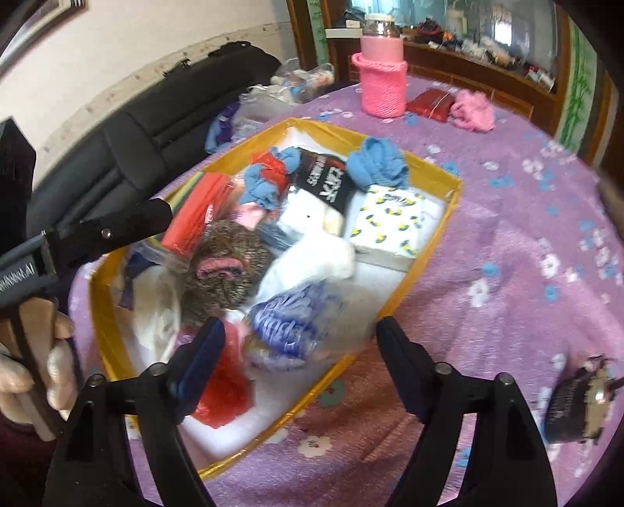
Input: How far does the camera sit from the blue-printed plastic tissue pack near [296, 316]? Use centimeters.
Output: The blue-printed plastic tissue pack near [296, 316] sits about 11.4 centimeters away.
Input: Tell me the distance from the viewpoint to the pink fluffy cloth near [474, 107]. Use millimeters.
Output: Close to 282 millimeters.
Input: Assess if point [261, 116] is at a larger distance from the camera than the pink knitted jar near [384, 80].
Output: yes
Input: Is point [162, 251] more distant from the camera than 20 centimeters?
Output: no
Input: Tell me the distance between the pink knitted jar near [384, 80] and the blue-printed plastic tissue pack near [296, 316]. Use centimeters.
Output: I get 36.0 centimeters.
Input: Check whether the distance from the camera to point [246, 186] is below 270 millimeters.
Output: yes
